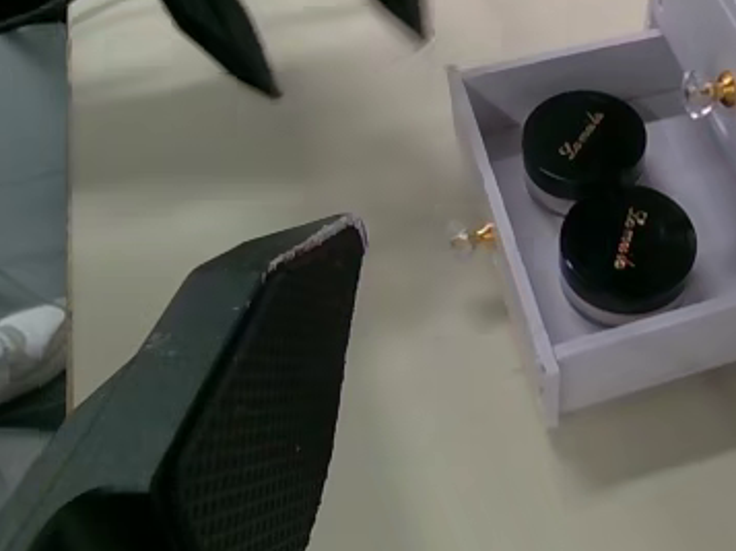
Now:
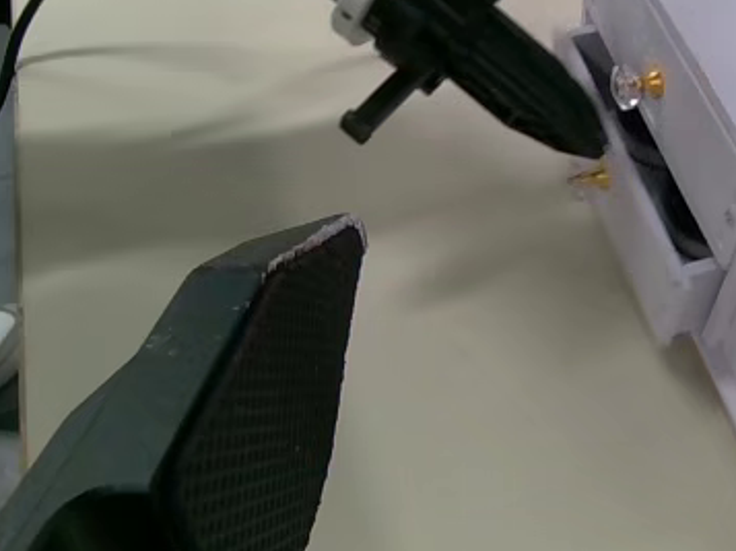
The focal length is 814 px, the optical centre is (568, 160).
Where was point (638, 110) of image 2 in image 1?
[709, 119]
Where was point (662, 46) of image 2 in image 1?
out of view
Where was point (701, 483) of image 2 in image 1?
out of view
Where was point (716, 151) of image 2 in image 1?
out of view
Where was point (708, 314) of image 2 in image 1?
out of view
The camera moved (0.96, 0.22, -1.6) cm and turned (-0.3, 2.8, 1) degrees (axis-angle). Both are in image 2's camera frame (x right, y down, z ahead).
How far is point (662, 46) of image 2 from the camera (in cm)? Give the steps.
Match in image 1: out of view, so can't triangulate
Depth by eye ≈ 30.1 cm
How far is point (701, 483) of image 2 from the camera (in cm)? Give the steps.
Match in image 1: out of view, so can't triangulate
Depth by eye ≈ 30.9 cm
